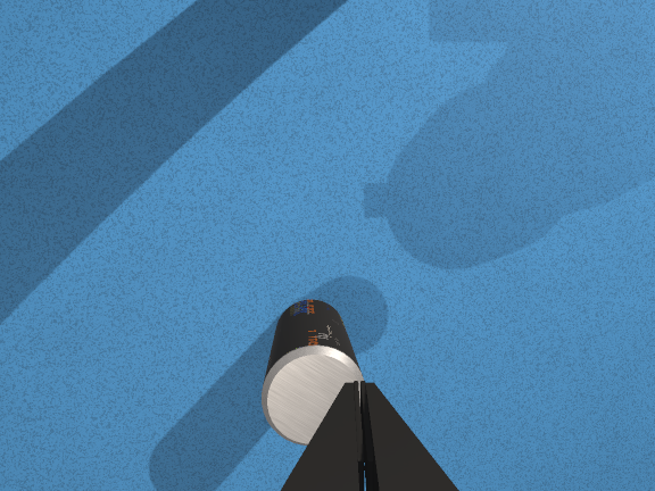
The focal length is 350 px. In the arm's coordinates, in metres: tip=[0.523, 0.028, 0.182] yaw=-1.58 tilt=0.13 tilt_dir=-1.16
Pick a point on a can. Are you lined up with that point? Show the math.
Can: pixel (306, 369)
Going straight down, the gripper lands at: (324, 282)
Offset right in the picture: about -0.020 m
Offset up in the picture: about -0.028 m
Picture right, in the arm's axes = (cos(yaw), sin(yaw)) = (cos(-1.58), sin(-1.58)) = (-0.009, -1.000)
Picture up, in the arm's axes = (-sin(yaw), cos(yaw)) = (1.000, -0.009)
Move = offset right * picture right + offset up * picture up = -0.020 * (-0.009, -1.000) + (-0.028) * (1.000, -0.009) = (-0.028, 0.020) m
Goal = tip + move = (0.523, 0.028) + (-0.028, 0.020) = (0.495, 0.048) m
Length of the move = sqrt((-0.028)^2 + 0.020^2) = 0.034 m
Lined up (within 0.02 m)? 0.034 >= 0.02, so no
